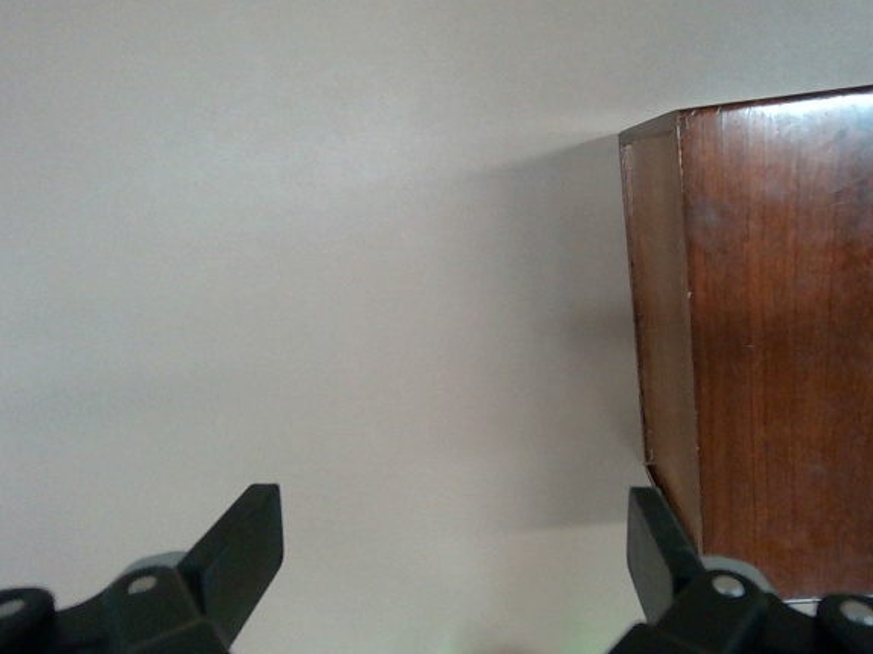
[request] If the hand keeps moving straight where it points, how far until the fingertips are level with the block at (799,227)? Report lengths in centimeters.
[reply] About 21 centimeters, forward only.
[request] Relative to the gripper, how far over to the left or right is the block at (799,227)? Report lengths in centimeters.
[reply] 20 centimeters right.
